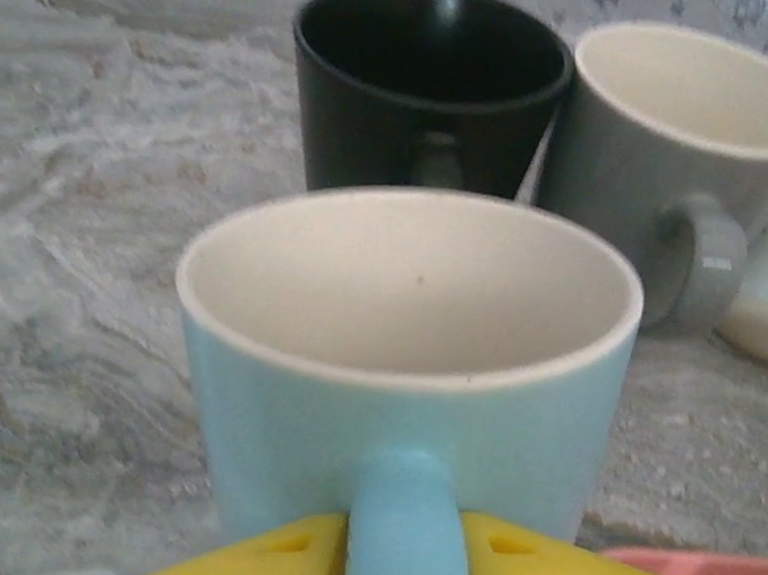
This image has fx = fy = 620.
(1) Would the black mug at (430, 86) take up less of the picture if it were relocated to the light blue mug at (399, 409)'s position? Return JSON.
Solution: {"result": "no"}
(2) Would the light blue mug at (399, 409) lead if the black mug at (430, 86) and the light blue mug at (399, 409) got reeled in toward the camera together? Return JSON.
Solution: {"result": "yes"}
